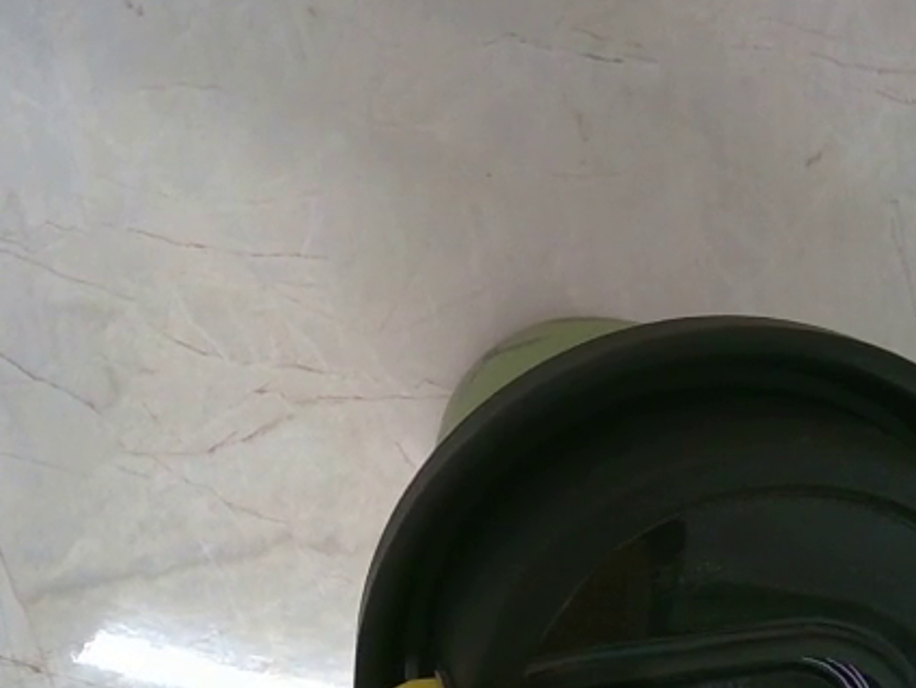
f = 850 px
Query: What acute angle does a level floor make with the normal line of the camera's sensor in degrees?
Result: 83 deg
